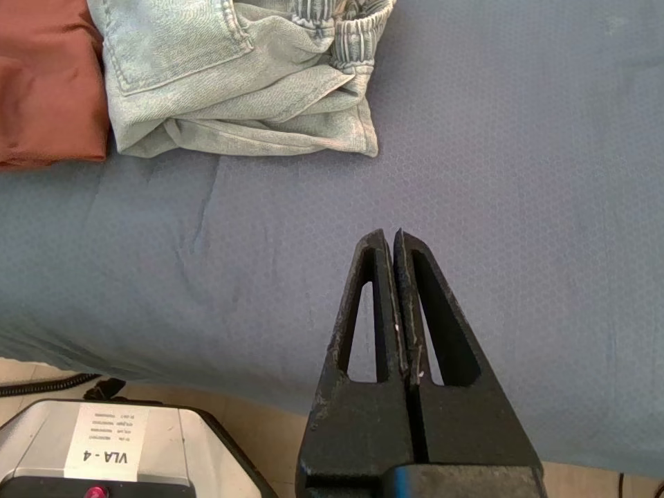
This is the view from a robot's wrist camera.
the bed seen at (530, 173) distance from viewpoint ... 50.7cm
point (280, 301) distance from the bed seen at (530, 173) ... 32.4cm
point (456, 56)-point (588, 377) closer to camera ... point (588, 377)
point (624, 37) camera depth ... 57.8cm
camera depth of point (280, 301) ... 47.3cm
